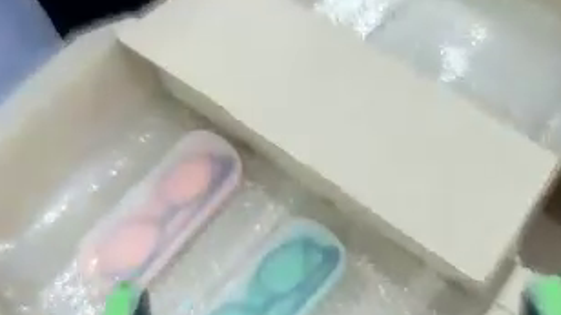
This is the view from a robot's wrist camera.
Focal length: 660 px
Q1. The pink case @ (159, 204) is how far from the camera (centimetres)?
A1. about 56.0 cm

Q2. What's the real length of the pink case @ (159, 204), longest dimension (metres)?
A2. about 0.169 m

